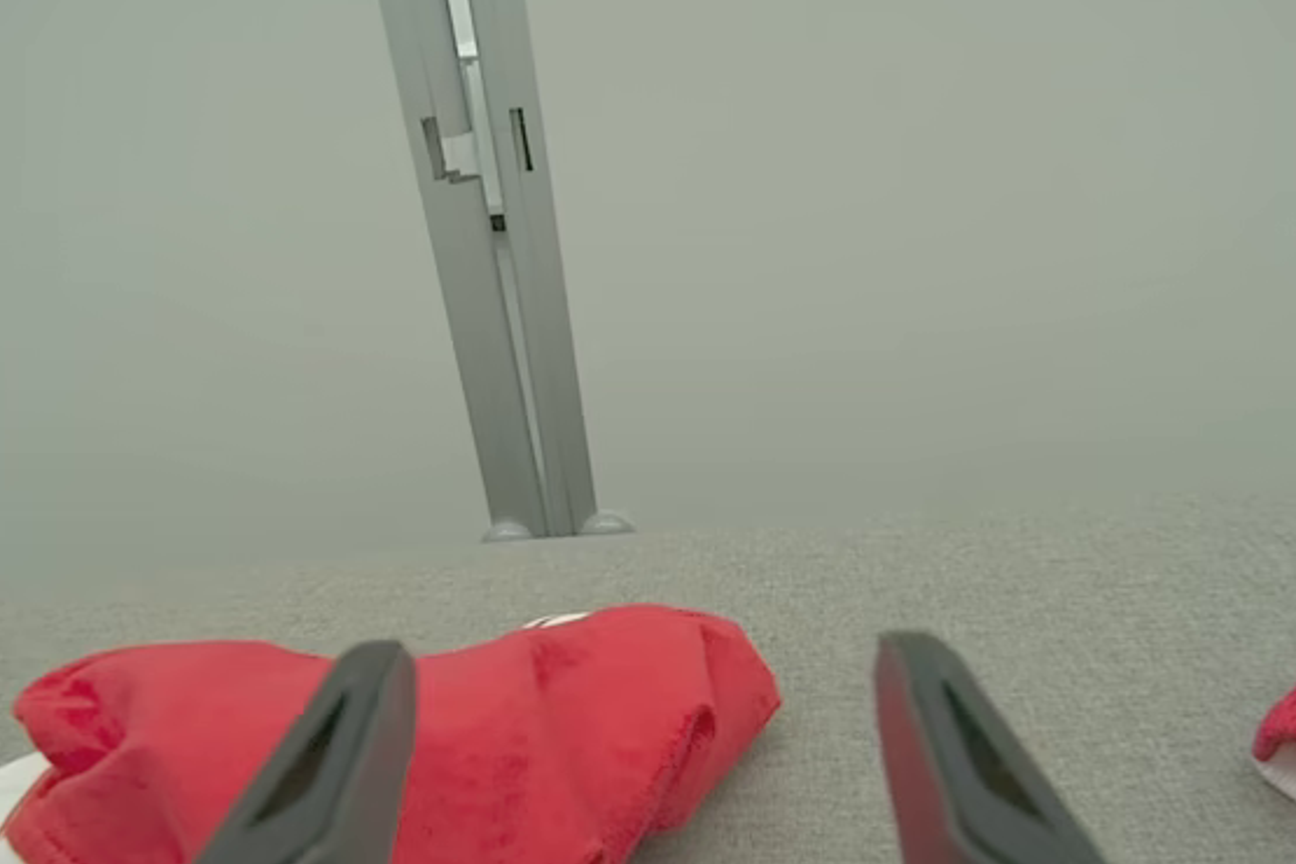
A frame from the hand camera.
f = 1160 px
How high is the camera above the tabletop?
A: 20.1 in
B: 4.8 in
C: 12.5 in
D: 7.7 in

D

